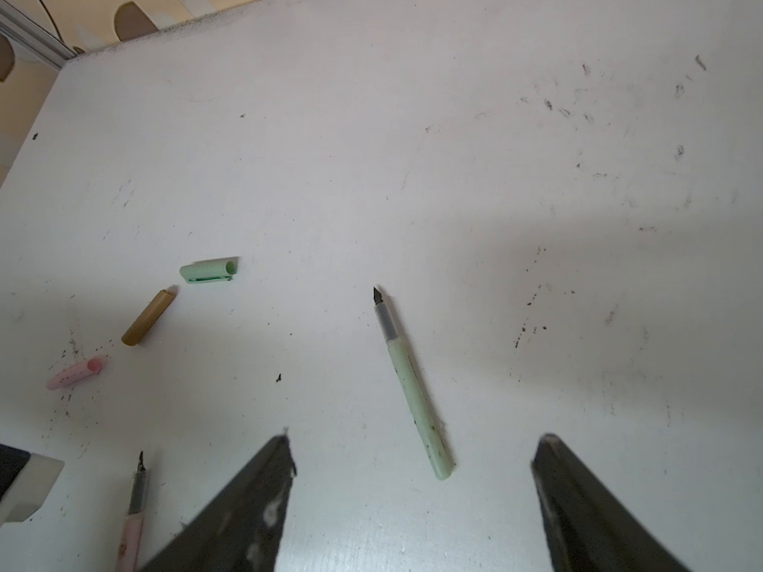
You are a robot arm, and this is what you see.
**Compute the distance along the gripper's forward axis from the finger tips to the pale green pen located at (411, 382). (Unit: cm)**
10.1

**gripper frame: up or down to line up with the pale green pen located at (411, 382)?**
down

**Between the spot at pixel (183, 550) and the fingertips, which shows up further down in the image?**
The spot at pixel (183, 550).

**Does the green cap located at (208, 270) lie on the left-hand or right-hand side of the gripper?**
left

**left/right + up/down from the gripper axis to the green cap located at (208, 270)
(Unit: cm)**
18.2 to the left, then 5.4 down

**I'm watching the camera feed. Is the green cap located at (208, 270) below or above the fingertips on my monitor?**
Above.

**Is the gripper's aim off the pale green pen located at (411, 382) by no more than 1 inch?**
No.

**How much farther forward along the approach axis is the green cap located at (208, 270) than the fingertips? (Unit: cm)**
21.0

